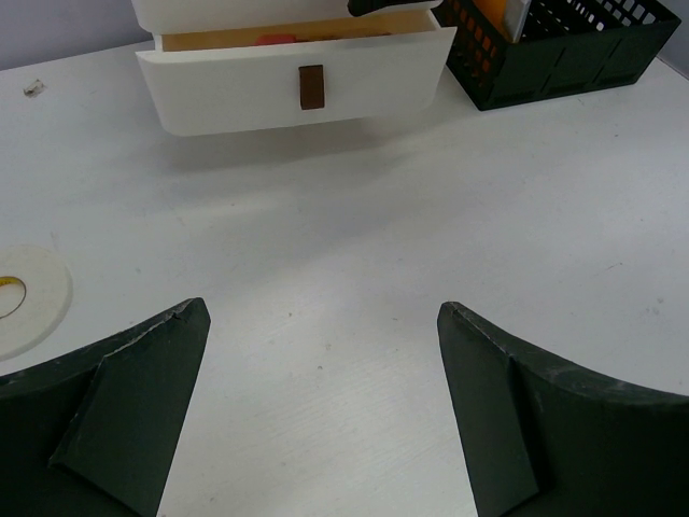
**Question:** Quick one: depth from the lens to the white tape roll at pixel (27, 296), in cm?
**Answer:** Depth: 36.6 cm.

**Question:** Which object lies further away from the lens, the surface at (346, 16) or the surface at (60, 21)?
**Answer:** It's the surface at (60, 21).

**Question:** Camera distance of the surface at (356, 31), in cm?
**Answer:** It's roughly 38.0 cm from the lens.

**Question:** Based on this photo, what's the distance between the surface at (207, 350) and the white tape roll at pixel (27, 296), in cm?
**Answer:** approx 16.7 cm

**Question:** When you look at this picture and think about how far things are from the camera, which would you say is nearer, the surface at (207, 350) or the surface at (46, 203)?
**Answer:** Going with the surface at (207, 350).

